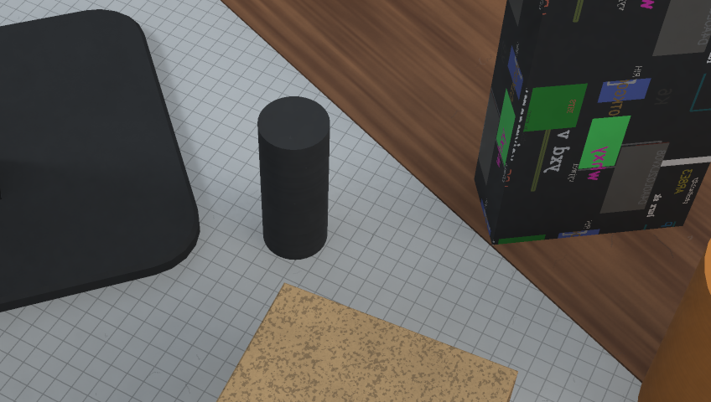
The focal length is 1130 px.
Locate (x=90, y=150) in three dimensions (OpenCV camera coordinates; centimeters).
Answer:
(-12.3, -2.4, 52.3)

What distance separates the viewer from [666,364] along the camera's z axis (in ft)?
1.376

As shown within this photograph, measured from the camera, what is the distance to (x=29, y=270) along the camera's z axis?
0.480m

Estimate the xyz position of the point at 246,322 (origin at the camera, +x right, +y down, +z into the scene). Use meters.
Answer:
(-0.046, 0.052, 0.479)

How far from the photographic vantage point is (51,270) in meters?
0.480

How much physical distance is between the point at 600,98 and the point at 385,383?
139 mm

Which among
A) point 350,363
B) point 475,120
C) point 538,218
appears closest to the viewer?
point 350,363

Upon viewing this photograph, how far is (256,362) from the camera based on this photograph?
1.349 feet

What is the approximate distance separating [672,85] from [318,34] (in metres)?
0.212

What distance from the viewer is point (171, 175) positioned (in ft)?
1.691

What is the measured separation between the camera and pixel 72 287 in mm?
479

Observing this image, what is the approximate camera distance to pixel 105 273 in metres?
0.481

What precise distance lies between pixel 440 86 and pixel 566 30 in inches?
6.52

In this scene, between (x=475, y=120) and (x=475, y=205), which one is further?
(x=475, y=120)

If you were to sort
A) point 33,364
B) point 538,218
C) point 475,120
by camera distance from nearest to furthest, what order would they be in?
point 33,364 < point 538,218 < point 475,120

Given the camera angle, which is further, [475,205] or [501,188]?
[475,205]

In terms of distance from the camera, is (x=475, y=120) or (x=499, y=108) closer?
(x=499, y=108)

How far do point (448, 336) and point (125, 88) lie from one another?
0.202 metres

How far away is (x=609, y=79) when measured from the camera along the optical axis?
43.0 centimetres

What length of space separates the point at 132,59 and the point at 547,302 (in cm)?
23.7

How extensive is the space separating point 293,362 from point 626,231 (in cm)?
18.5

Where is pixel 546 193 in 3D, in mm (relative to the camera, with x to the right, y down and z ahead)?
(82, -3, 482)

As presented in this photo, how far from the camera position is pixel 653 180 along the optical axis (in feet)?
1.595
